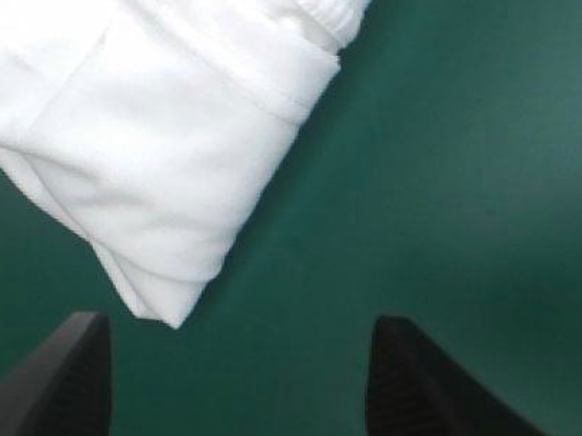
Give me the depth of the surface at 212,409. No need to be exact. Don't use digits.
Two hundred twenty-seven millimetres.

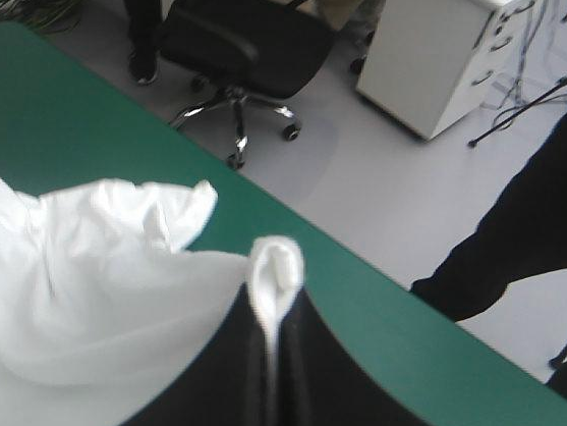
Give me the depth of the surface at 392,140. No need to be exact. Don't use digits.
One thousand nine hundred seventy-eight millimetres.

